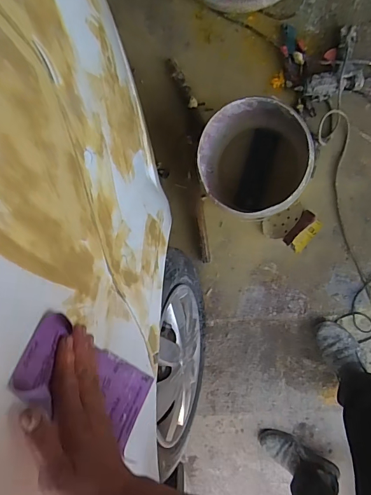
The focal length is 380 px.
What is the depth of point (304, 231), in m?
1.032
